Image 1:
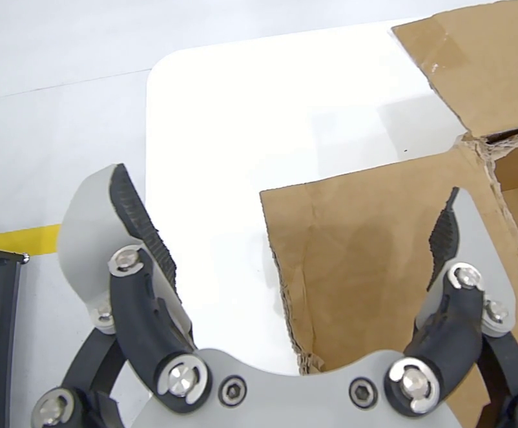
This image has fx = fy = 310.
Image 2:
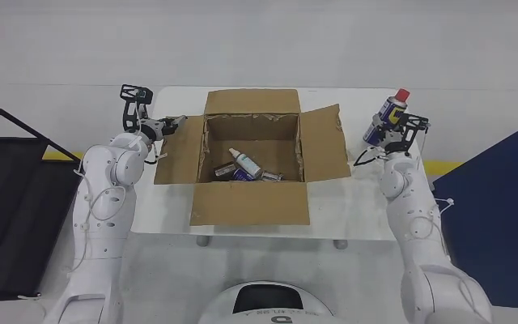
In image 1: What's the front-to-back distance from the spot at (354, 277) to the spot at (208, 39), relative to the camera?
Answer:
~1105 mm
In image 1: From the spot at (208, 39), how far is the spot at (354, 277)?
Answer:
~1369 mm
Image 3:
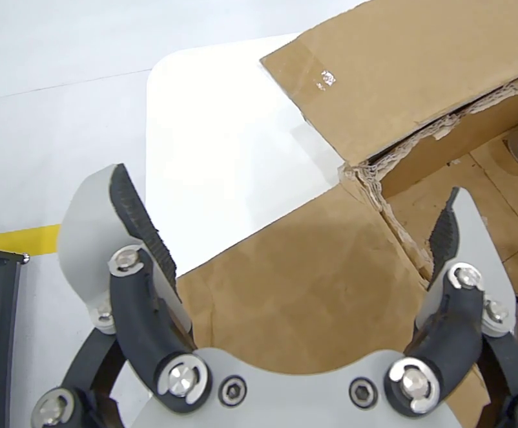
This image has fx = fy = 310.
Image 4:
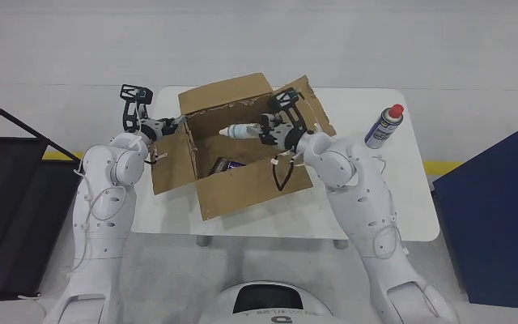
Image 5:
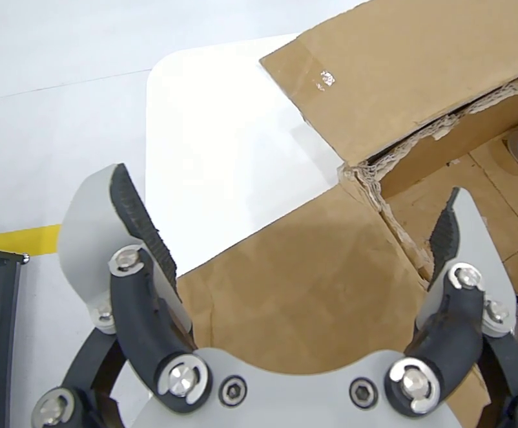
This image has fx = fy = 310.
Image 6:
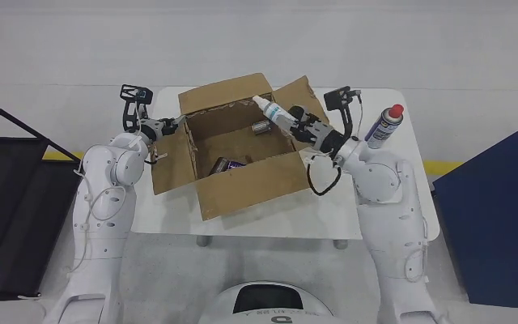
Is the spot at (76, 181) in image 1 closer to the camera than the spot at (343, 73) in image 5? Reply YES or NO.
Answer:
NO
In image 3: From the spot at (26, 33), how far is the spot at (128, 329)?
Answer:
~1878 mm
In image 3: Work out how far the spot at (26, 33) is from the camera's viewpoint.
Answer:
~1386 mm
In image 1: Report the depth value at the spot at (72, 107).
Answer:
~1246 mm
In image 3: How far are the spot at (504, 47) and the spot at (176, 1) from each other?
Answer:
~1546 mm
